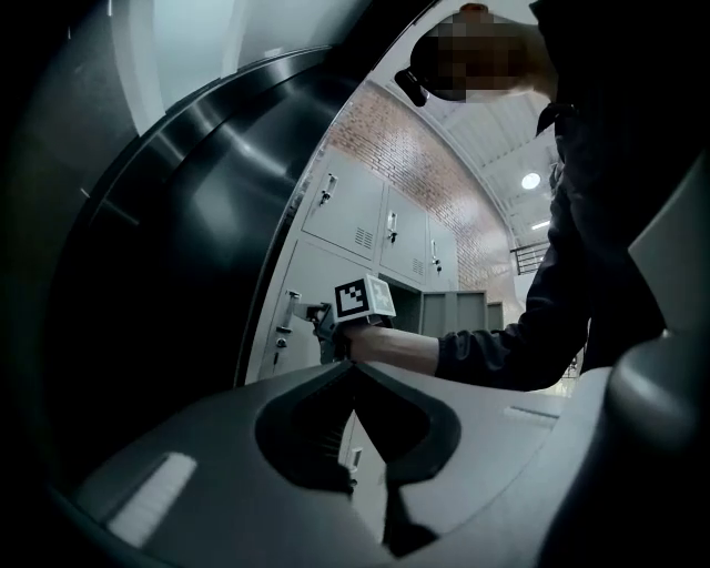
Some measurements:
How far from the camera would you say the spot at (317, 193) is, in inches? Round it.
approx. 20 in

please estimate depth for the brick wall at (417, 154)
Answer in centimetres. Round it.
approx. 197 cm

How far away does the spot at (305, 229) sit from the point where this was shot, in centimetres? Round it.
approx. 47 cm

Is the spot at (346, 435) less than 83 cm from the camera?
yep

